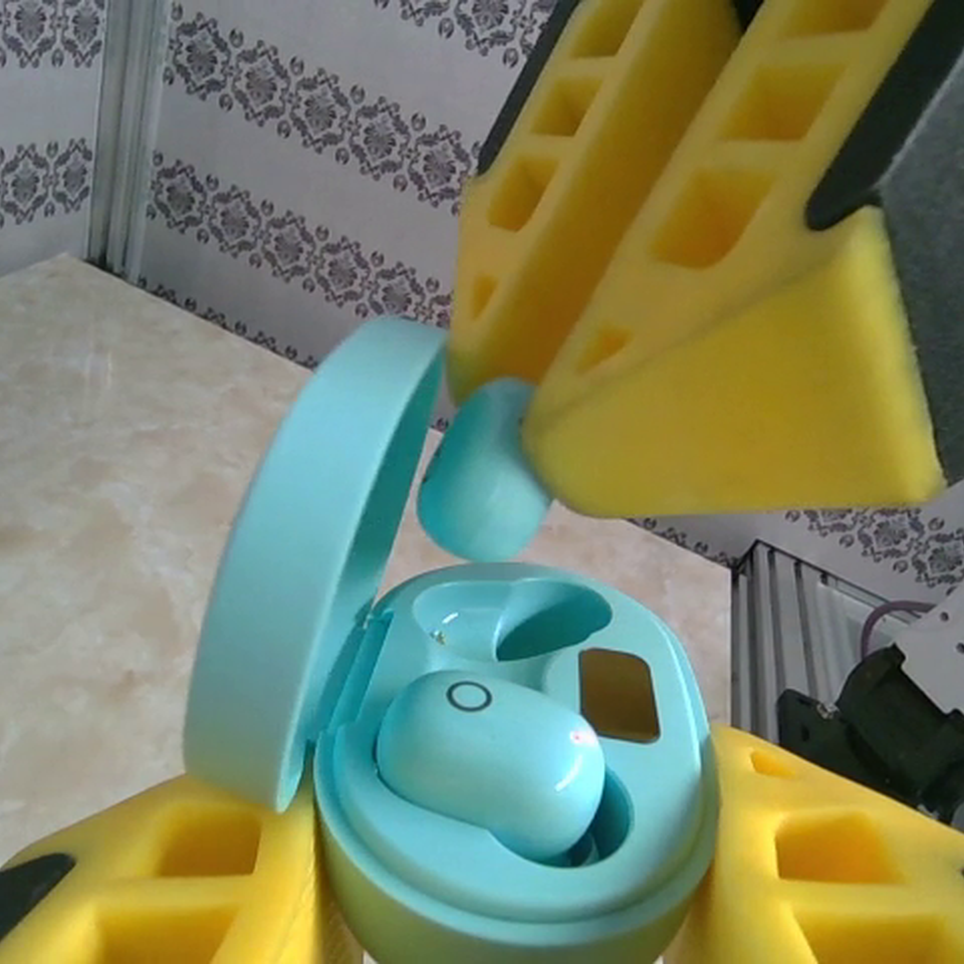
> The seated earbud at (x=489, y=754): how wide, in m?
0.013 meters, roughly.
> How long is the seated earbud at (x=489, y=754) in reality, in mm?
Roughly 21 millimeters.
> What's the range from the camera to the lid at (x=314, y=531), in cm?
I'd estimate 6.1 centimeters.
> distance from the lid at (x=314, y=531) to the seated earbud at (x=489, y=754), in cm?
Around 2.5 centimeters, point to point.
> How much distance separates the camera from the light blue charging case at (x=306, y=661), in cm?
Approximately 6.2 centimeters.
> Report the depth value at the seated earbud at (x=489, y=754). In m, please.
I'd estimate 0.068 meters.
